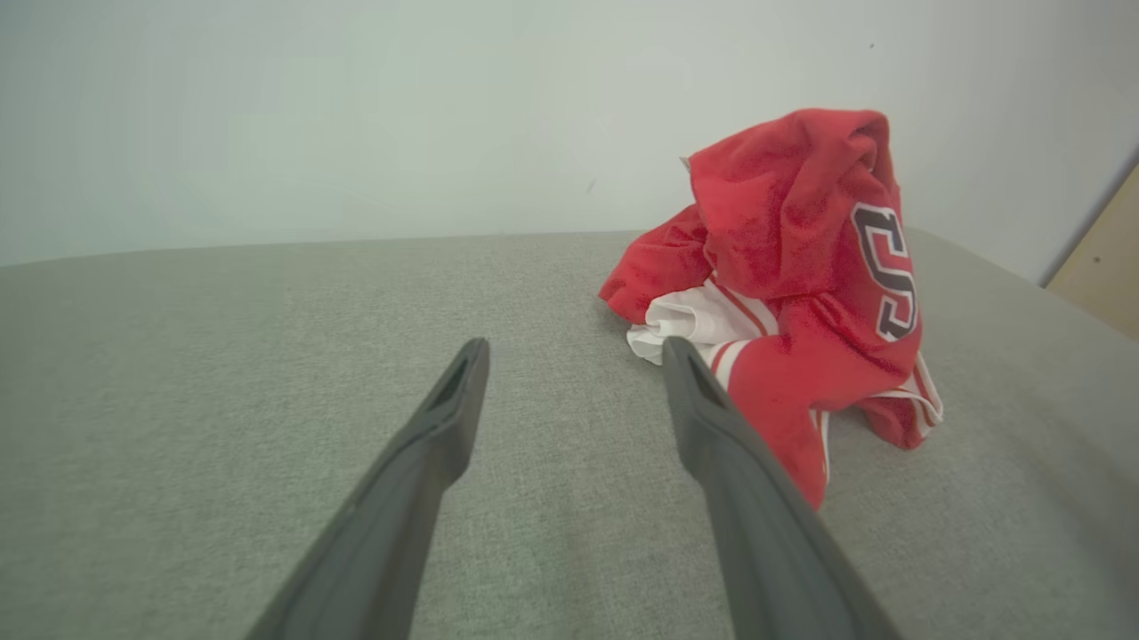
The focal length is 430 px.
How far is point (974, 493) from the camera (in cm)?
20.7
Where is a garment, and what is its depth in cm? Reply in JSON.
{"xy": [780, 260], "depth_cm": 20.4}
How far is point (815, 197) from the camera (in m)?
0.187
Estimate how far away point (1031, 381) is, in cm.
27.9
